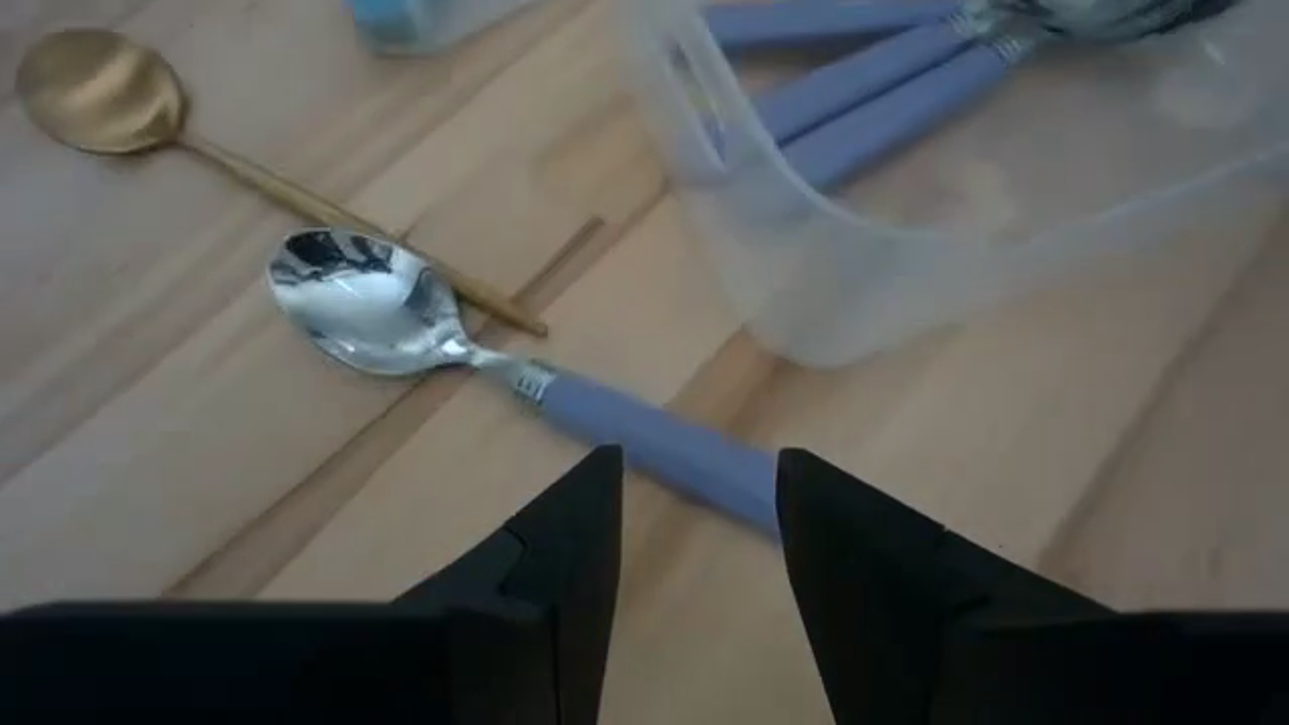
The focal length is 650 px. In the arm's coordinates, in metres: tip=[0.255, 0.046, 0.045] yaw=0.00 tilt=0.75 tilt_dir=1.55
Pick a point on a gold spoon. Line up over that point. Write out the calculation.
Gold spoon: pixel (121, 91)
Spot straight below the gripper: (687, 533)
Offset right in the image ≈ -0.169 m
Offset up in the image ≈ 0.129 m
Image right, in the arm's axes = (cos(yaw), sin(yaw)) = (cos(0.00), sin(0.00)) = (1.000, 0.000)
Image up, in the arm's axes = (-sin(yaw), cos(yaw)) = (0.000, 1.000)
Move = offset right × image right + offset up × image up = -0.169 × (1.000, 0.000) + 0.129 × (0.000, 1.000) = (-0.169, 0.129) m
Goal = tip + move = (0.255, 0.046) + (-0.169, 0.129) = (0.086, 0.175) m
Distance to move = √((-0.169)² + 0.129²) = 0.213 m
Lined up before moving (within 0.02 m)? 0.213 ≥ 0.02, so no
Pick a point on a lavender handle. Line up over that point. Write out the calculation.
Lavender handle: pixel (655, 442)
Spot straight below the gripper: (687, 533)
Offset right in the image ≈ -0.008 m
Offset up in the image ≈ 0.022 m
Image right, in the arm's axes = (cos(yaw), sin(yaw)) = (cos(0.00), sin(0.00)) = (1.000, 0.000)
Image up, in the arm's axes = (-sin(yaw), cos(yaw)) = (0.000, 1.000)
Move = offset right × image right + offset up × image up = -0.008 × (1.000, 0.000) + 0.022 × (0.000, 1.000) = (-0.008, 0.022) m
Goal = tip + move = (0.255, 0.046) + (-0.008, 0.022) = (0.247, 0.068) m
Distance to move = √((-0.008)² + 0.022²) = 0.023 m
Lined up before moving (within 0.02 m)? 0.023 ≥ 0.02, so no
